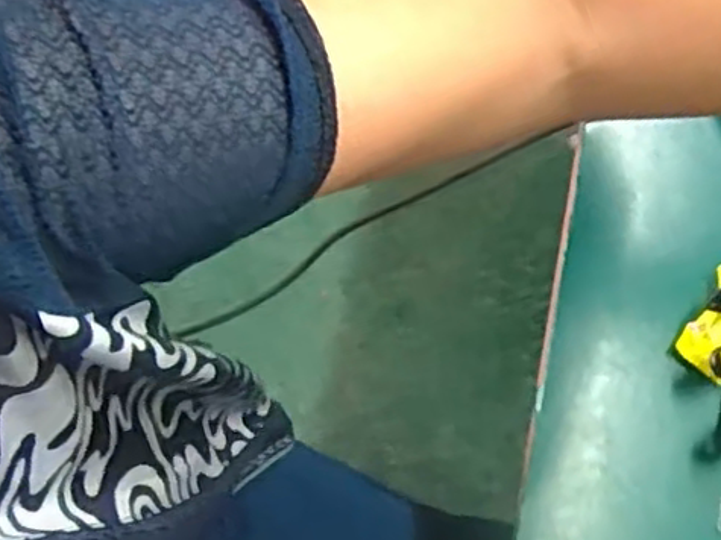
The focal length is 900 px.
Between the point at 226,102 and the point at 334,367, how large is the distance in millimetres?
926

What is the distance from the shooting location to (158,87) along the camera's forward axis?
21.4cm

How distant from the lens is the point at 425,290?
3.878 feet

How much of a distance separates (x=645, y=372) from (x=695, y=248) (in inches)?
2.72

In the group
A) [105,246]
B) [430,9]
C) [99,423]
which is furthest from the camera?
[99,423]

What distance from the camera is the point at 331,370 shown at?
44.39 inches

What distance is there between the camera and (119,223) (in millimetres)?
215

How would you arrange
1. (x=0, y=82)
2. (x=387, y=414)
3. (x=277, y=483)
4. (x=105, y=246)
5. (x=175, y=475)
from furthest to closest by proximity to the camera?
1. (x=387, y=414)
2. (x=277, y=483)
3. (x=175, y=475)
4. (x=105, y=246)
5. (x=0, y=82)

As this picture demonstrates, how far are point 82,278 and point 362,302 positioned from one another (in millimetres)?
953

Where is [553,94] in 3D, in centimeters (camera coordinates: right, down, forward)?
(5.9, -5.3, 27.8)

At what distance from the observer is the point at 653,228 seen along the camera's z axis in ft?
1.43

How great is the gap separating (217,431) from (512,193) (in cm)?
78.2

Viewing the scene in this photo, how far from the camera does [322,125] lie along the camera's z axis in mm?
229

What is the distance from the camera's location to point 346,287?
3.838 feet

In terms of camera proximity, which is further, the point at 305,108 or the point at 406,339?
the point at 406,339

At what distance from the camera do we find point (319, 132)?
0.23 meters

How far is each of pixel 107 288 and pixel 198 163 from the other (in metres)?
0.04

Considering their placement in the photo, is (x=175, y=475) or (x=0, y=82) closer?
(x=0, y=82)

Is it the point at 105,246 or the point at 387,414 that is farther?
the point at 387,414

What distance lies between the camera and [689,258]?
0.43 m

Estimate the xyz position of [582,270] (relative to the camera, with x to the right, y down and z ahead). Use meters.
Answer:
(0.106, 0.000, 0.427)

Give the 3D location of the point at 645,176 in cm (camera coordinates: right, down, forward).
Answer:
(14.1, -4.6, 44.1)

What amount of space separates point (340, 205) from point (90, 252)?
990 mm
